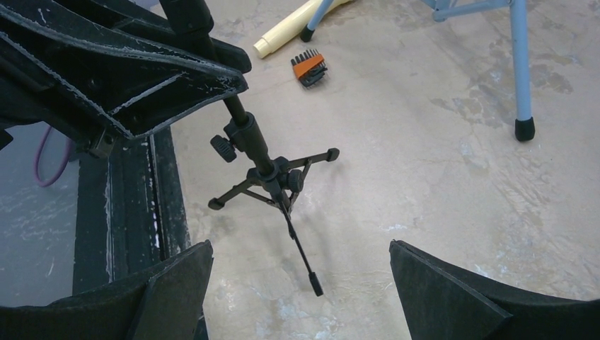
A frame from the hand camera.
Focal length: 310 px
forward gap from fingertips along the gripper's pointing direction to the tripod ... 4.6 in
sideways offset of the tripod from fingertips ... Left: 0.9 in
